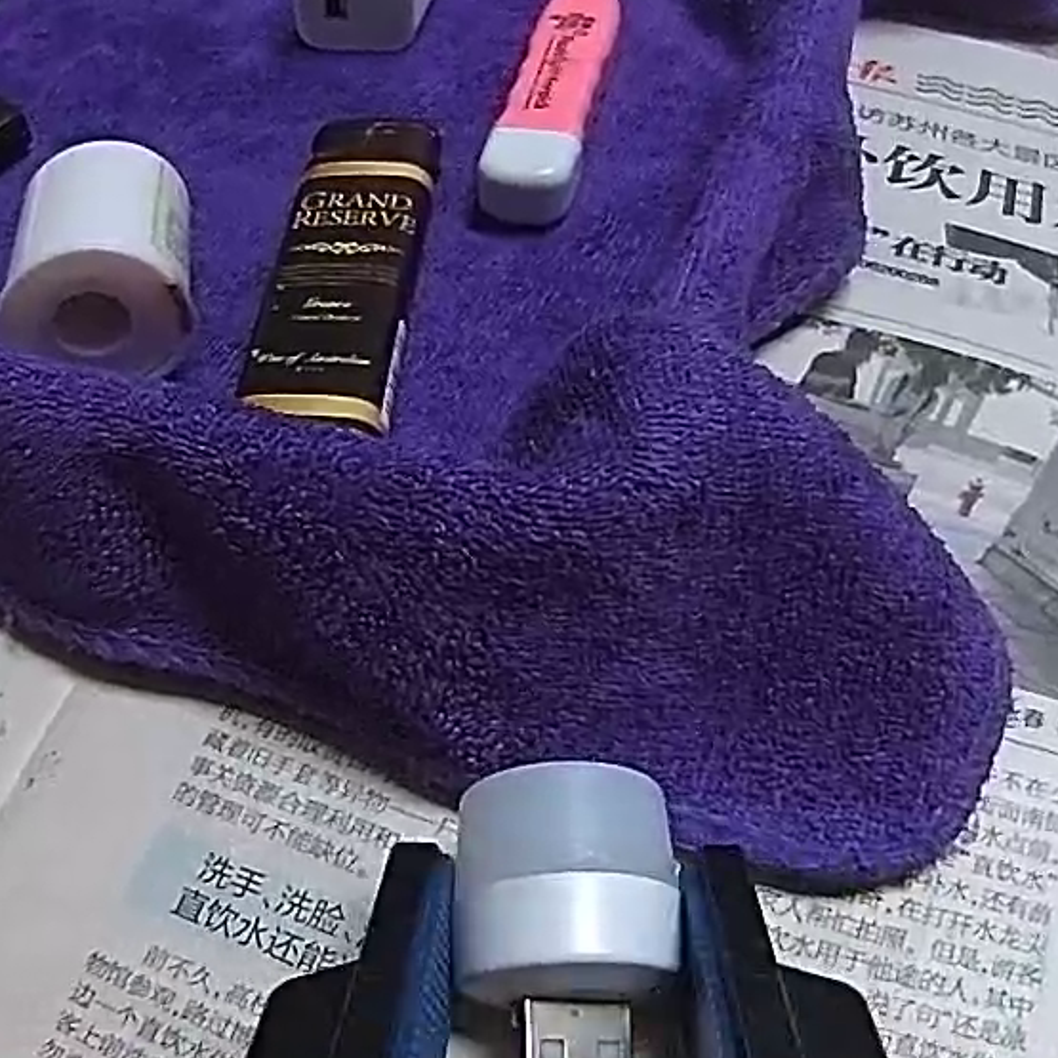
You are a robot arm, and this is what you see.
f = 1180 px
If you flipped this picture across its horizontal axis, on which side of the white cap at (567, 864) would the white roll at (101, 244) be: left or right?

left

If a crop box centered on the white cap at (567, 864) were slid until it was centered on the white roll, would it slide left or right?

left

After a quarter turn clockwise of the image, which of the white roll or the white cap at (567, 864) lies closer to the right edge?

the white roll

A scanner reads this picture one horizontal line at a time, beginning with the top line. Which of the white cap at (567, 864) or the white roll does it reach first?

the white roll

